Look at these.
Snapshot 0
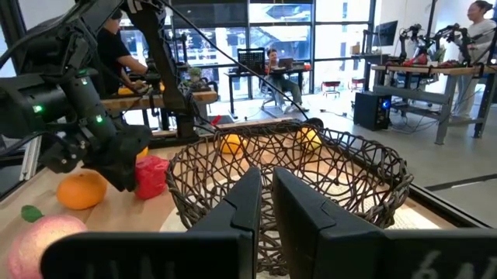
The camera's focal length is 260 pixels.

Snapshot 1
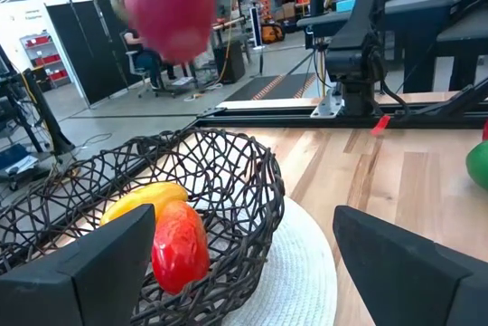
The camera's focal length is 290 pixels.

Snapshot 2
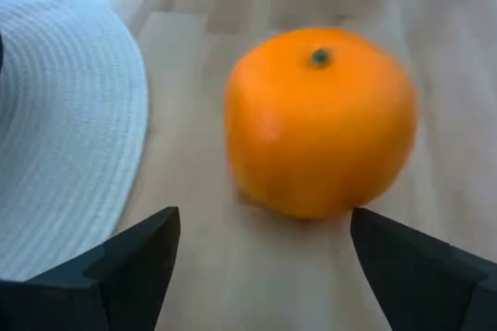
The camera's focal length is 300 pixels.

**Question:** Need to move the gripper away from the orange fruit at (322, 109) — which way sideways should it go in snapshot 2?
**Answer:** left

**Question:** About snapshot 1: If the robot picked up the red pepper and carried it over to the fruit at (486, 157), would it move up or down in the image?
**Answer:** up

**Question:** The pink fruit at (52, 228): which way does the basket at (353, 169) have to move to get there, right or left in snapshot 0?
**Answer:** left

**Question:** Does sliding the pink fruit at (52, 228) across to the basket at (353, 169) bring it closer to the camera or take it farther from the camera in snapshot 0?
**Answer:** farther

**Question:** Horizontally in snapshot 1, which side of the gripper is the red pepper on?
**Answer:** left

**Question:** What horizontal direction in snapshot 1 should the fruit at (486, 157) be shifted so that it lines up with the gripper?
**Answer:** left

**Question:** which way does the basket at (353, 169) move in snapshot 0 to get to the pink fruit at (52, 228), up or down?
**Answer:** down

